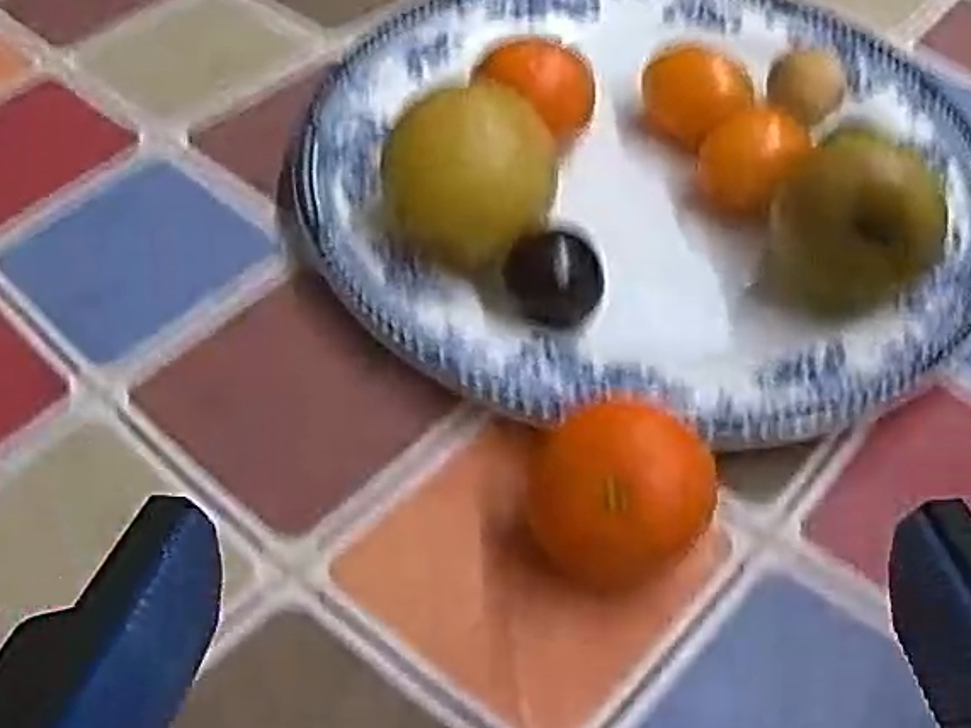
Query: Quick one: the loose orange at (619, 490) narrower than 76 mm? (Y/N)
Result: Y.
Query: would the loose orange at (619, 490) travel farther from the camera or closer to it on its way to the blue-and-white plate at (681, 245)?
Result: Farther.
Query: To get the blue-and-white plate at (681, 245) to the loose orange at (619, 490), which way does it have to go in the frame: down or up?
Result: Down.
